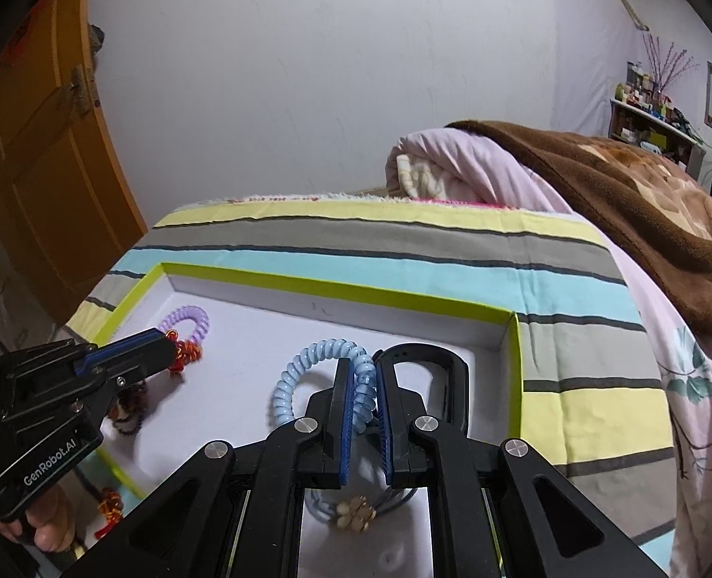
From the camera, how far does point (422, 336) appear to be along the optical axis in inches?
6.58

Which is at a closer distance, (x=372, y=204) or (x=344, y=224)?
(x=344, y=224)

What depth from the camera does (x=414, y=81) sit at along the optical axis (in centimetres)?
98.4

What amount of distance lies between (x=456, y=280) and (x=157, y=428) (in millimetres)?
232

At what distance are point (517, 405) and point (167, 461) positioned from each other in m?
0.188

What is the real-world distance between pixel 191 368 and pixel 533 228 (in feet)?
1.027

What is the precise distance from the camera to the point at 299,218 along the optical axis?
0.973 feet

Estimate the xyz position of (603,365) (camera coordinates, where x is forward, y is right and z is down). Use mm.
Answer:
(130, 156, 48)

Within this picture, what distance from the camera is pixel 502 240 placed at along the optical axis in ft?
0.763

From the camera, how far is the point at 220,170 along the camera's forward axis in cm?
108.1

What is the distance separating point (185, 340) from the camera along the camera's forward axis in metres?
0.172

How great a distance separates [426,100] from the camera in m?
1.050

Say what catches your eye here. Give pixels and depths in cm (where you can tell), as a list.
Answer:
- light blue coil hair tie [317, 356]
- flower charm [355, 517]: 9.1 cm
- dark beaded bracelet [128, 413]
- purple coil hair tie [187, 320]
- red trinket [109, 502]
- black band [436, 360]

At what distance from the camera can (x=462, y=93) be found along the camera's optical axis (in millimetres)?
1041

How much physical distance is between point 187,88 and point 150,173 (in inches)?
16.27

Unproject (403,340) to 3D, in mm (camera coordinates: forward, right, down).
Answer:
(170, 28, 31)

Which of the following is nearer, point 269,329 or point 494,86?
point 269,329

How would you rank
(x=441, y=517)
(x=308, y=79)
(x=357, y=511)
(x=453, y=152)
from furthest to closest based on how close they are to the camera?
(x=308, y=79) > (x=453, y=152) > (x=357, y=511) > (x=441, y=517)
